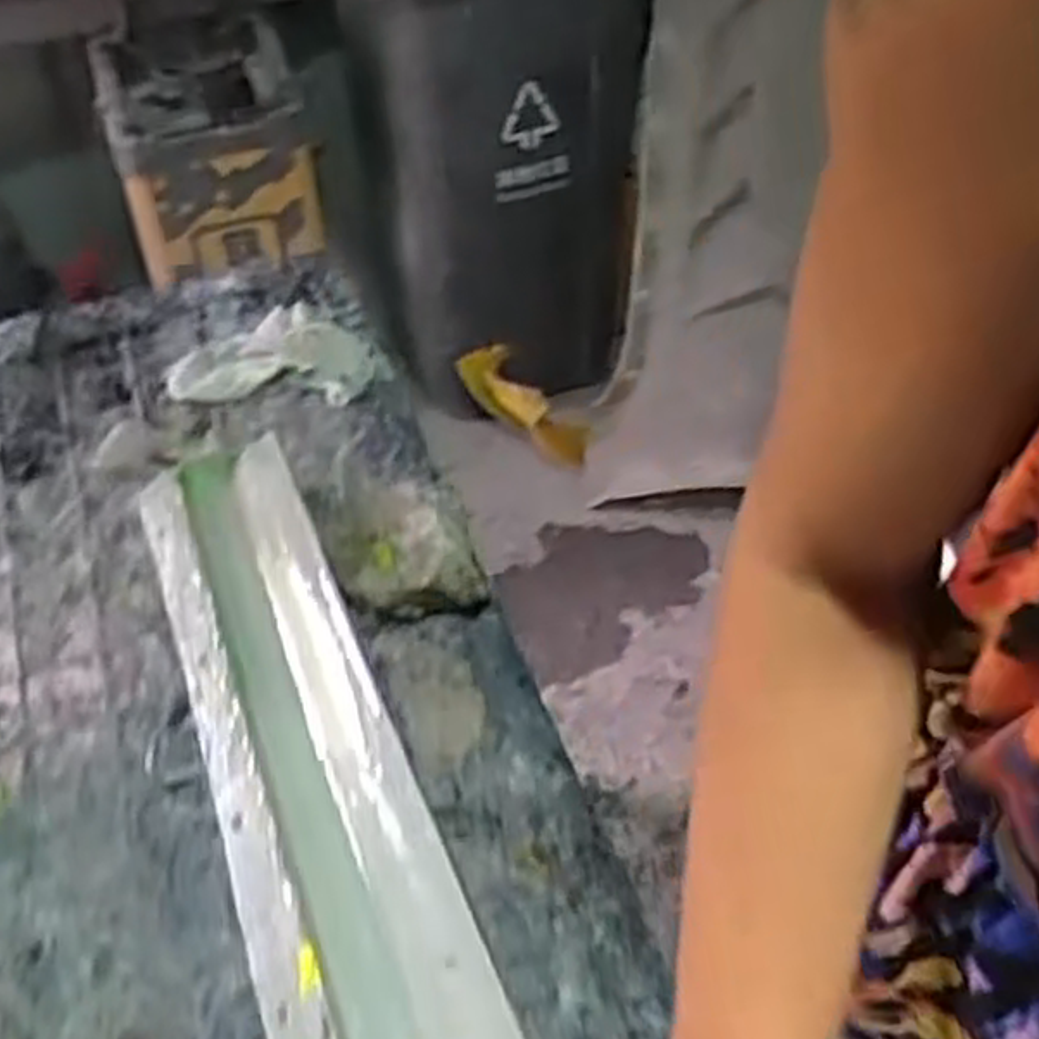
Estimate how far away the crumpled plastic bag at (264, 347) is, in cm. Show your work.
Opposite edges: (166, 370), (389, 373)
Actual size ≈ 17.5 cm
Size in the image = √((389 − 166)² + (373 − 370)²) = 223 px
Focal length ≈ 1190 px
Distance = focal length × actual size ÷ size in the image = 1190 × 17.5 ÷ 223 = 93.4 cm
